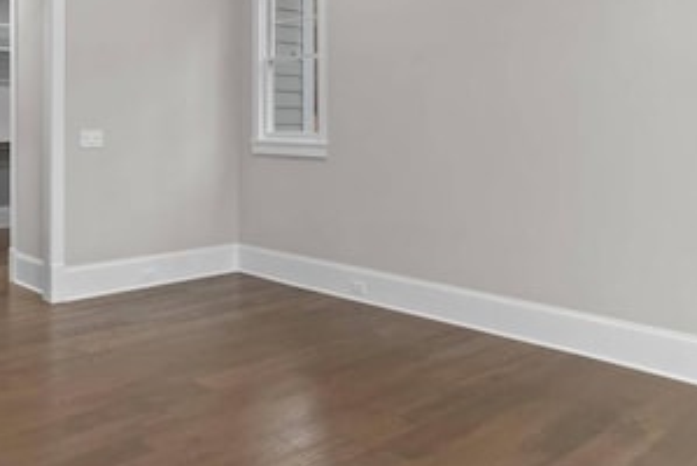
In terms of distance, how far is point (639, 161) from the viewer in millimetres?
3717

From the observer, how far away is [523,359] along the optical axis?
3.97 metres

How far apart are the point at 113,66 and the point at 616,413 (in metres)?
4.08

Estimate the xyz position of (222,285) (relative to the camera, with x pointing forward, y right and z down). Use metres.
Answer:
(5.65, -0.99, 0.39)

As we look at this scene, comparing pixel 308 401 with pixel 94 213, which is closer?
pixel 308 401

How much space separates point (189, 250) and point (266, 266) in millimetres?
641

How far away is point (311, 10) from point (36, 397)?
11.6 feet

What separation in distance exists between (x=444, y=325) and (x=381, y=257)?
71cm

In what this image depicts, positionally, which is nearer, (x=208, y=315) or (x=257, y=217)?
(x=208, y=315)

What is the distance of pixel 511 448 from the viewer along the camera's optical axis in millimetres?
2944

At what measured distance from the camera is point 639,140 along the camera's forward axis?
370 cm

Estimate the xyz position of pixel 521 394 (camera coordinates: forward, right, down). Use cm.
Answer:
(349, 81, 75)

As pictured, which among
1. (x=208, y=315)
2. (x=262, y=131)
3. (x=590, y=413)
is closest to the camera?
(x=590, y=413)

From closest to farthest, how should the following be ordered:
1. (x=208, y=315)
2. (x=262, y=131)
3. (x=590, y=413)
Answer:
(x=590, y=413), (x=208, y=315), (x=262, y=131)

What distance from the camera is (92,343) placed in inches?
166

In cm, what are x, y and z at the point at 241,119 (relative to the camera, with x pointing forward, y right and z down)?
(604, -93, -99)

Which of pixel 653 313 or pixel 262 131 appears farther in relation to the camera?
pixel 262 131

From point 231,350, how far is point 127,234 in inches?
71.0

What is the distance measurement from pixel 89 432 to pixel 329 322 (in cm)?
189

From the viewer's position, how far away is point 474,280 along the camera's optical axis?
4.53 m

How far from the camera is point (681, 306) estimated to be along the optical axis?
3.65 meters

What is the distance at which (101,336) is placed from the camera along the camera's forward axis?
4353 millimetres

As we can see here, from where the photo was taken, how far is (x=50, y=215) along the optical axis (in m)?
5.10
